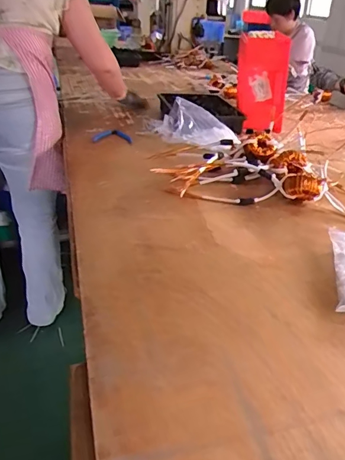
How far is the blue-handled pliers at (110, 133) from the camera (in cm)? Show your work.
Opposite edges: (92, 137), (131, 138)
Actual size across the line of sight ~ 12.0 cm
Size in the image = sqrt((131 - 92)**2 + (138 - 137)**2) = 39 px
Focal length ~ 440 px
Distance from the camera = focal length * actual size / size in the image = 440 * 12.0 / 39 = 135.4 cm
